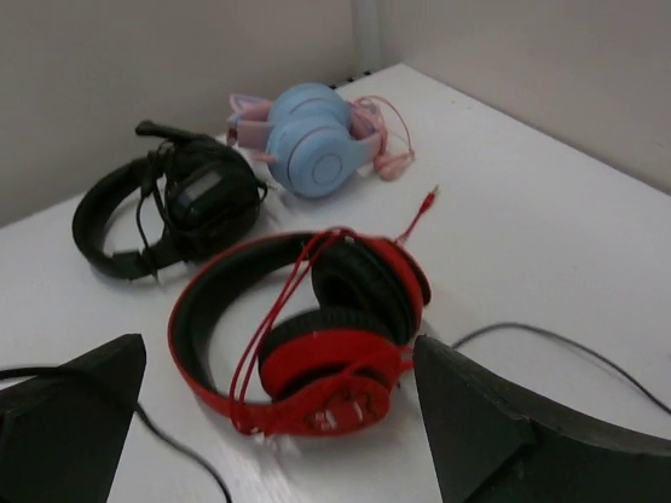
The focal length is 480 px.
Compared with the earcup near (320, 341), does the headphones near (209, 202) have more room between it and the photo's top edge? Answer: no
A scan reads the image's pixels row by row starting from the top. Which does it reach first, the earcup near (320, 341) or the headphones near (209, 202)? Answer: the headphones
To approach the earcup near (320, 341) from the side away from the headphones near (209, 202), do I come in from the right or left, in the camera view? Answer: right
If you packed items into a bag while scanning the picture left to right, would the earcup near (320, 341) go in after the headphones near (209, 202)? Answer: yes
